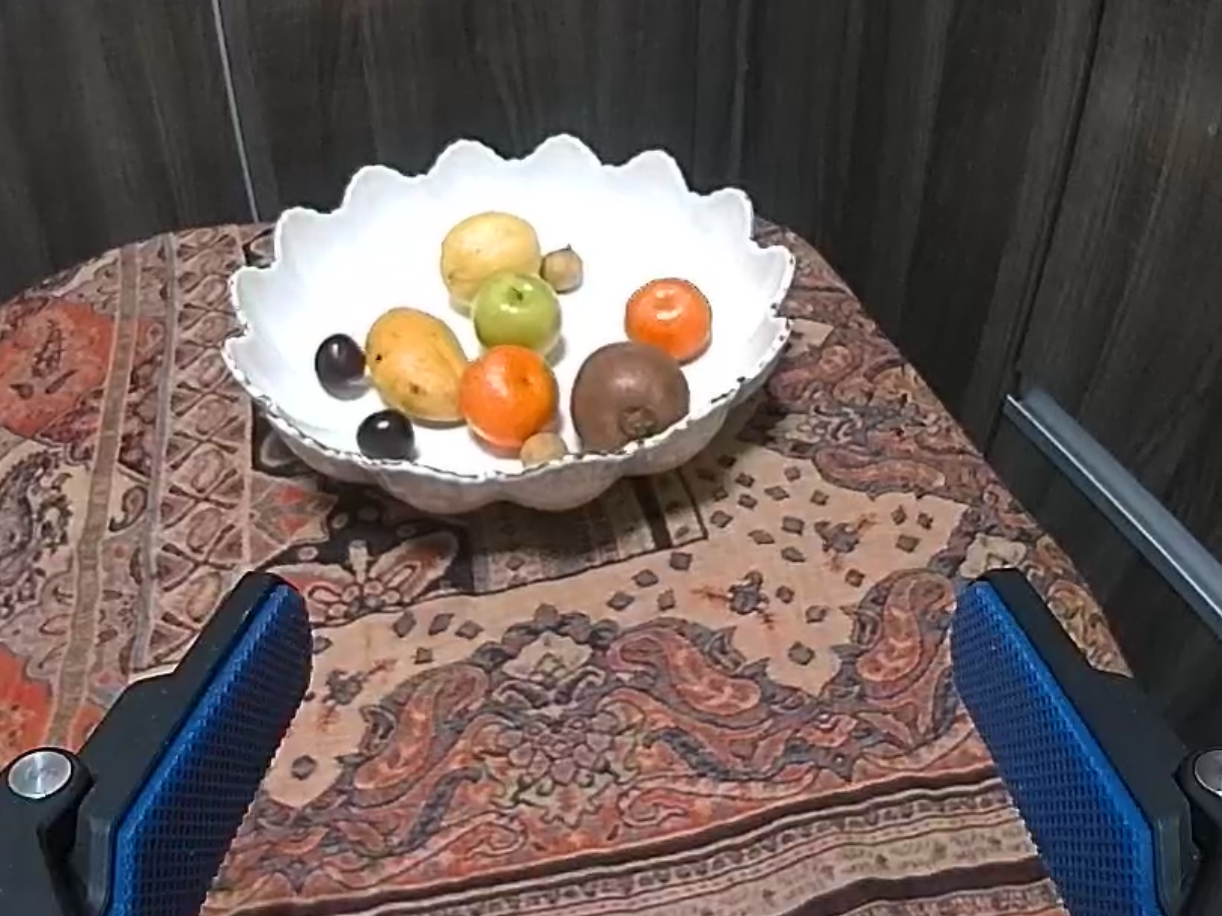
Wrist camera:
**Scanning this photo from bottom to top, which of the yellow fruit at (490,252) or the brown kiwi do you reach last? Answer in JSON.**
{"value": "the yellow fruit"}

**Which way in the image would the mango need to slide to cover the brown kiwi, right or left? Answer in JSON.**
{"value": "right"}

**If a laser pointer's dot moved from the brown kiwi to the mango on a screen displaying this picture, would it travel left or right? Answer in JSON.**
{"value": "left"}

